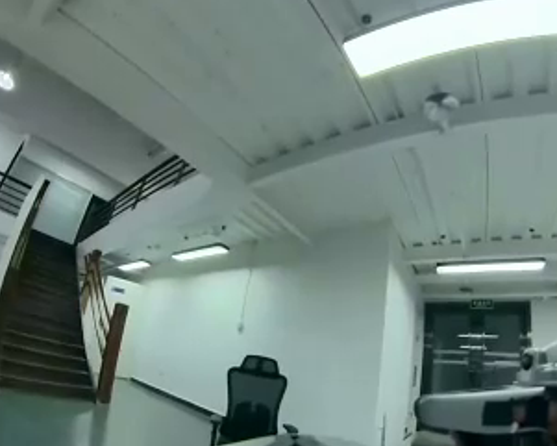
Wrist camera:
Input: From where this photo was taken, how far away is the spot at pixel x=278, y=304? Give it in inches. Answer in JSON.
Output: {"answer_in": 130.7}
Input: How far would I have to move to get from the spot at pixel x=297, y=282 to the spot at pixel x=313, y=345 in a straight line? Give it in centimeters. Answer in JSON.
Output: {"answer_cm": 82.1}
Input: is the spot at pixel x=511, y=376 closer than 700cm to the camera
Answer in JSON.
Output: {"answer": true}
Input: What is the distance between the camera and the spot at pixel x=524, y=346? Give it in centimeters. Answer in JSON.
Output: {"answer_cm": 330.0}
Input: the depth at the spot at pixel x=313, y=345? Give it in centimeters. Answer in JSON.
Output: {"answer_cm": 276.6}
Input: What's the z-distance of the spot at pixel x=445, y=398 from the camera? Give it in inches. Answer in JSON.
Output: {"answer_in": 6.7}
